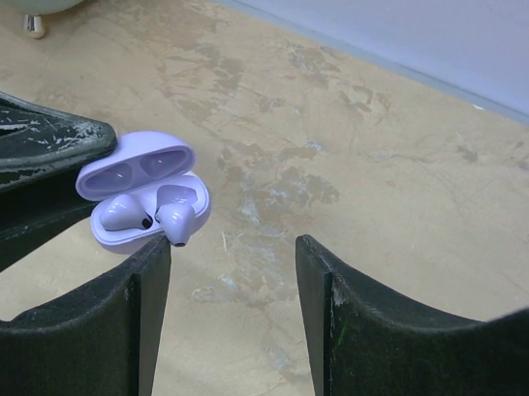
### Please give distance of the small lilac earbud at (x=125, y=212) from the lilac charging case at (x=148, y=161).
About 2.2 centimeters.

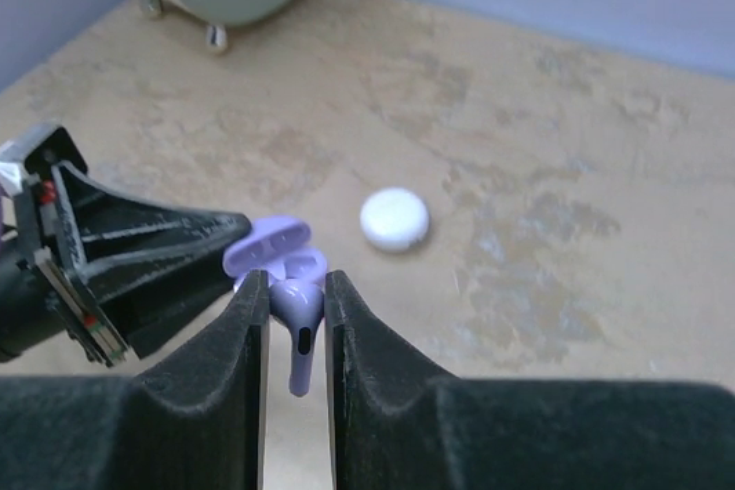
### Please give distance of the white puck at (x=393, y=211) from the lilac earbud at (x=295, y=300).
About 25.3 centimeters.

